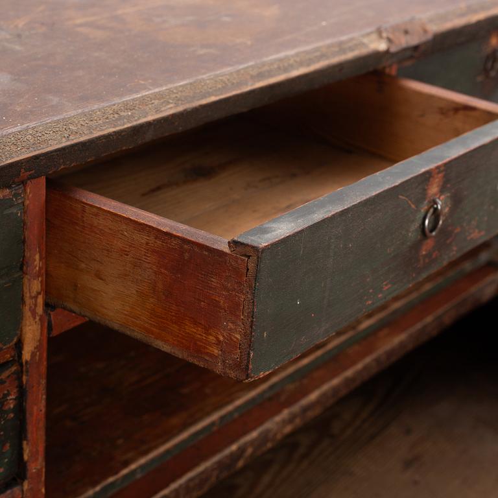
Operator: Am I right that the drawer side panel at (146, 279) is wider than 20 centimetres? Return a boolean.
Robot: false
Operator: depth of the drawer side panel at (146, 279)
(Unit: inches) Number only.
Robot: 41.4
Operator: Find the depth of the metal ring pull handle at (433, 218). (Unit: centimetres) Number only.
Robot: 116.4
